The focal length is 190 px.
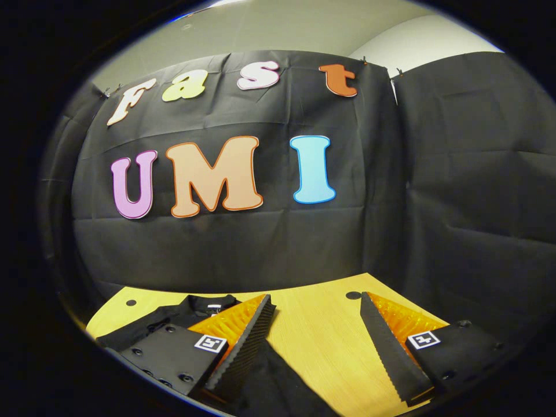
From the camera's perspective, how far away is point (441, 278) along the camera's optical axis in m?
0.549

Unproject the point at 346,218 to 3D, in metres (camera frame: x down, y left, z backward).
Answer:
(0.037, -0.257, -0.683)

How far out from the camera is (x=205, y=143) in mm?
639

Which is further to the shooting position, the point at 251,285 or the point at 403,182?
the point at 403,182

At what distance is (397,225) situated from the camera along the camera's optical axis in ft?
2.414

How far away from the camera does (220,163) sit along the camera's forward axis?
642mm

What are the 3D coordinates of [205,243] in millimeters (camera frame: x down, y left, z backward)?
(134, 262, -642)

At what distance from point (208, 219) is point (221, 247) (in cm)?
12.0

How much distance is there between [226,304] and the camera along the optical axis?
48.2 cm

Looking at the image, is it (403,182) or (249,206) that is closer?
(249,206)

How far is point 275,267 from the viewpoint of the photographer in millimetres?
665

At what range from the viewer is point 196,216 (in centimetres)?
63.8

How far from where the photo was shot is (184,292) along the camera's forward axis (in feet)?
2.070

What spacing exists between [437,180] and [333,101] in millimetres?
613

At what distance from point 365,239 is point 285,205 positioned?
14.20 inches

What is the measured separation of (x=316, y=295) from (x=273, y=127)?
0.690 meters

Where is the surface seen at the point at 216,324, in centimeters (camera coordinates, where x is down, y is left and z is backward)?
(7.4, 4.0, -8.8)

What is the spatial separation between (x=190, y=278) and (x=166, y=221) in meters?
0.258

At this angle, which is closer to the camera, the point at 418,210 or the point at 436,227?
the point at 436,227

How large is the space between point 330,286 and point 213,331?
60.2 centimetres

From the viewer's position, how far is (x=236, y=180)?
2.137 ft
